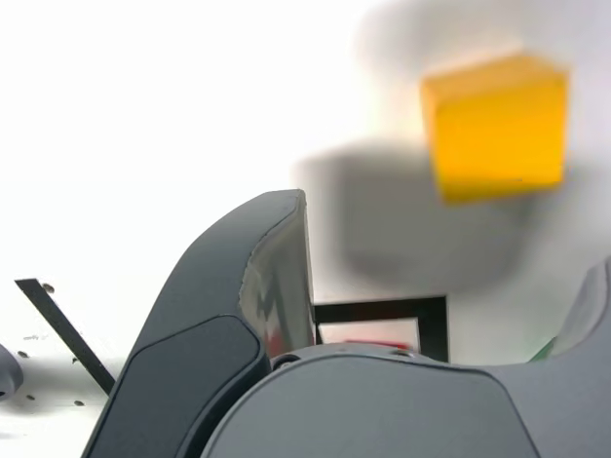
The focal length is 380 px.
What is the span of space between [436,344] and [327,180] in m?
0.132

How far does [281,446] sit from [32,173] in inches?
9.03

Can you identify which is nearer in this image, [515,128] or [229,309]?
[229,309]

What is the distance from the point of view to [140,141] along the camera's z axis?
191mm

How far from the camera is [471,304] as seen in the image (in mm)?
220

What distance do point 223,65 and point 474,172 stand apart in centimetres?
11.2

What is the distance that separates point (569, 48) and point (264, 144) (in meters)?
0.129

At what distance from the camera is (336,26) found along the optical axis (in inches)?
5.91

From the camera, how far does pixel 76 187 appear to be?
0.698 feet

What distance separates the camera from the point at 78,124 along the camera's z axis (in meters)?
0.191

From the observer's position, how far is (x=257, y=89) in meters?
0.168

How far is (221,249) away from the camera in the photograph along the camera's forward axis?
0.300 ft

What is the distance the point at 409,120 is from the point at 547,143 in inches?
2.31

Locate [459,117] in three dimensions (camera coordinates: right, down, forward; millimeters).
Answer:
(49, -36, 122)

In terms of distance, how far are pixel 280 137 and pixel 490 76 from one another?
0.297ft

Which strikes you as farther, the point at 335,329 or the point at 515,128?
the point at 335,329

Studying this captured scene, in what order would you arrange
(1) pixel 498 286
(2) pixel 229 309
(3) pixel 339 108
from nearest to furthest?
1. (2) pixel 229 309
2. (3) pixel 339 108
3. (1) pixel 498 286

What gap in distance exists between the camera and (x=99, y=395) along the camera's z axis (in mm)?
335

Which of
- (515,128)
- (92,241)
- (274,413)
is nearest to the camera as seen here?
(274,413)

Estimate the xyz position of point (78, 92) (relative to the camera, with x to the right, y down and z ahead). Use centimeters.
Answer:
(-11.0, -6.6, 18.1)

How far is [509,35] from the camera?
144 mm

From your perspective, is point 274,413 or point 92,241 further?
point 92,241

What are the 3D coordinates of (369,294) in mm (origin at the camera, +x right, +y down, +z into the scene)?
(38, 39, 226)
